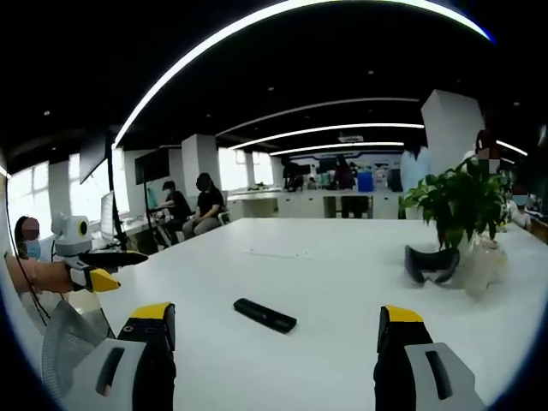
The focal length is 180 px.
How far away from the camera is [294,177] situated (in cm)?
324.9

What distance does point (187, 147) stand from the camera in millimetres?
3693

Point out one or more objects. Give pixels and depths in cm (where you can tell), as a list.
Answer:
- potted green plant (458,201)
- white table (342,274): 47.3 cm
- black remote control (266,315): 32.6 cm

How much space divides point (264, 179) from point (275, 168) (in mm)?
483

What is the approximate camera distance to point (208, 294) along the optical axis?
1.435 ft

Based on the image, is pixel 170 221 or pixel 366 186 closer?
pixel 170 221

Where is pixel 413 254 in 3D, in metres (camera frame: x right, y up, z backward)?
(0.358, -0.092, -0.364)

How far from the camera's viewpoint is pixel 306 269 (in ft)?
1.746

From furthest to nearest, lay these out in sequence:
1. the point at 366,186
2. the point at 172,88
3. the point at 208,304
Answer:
the point at 366,186, the point at 172,88, the point at 208,304

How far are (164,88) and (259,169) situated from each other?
11.909 feet

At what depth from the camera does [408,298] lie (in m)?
0.302

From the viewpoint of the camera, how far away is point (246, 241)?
86.2 centimetres

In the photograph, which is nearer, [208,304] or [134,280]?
[208,304]

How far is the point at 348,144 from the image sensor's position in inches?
194.38

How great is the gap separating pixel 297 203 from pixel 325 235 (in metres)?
2.009

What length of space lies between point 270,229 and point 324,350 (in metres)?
0.824

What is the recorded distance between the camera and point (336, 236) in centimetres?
78.7

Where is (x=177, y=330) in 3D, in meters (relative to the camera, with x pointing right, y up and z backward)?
(-0.209, -0.237, -0.292)
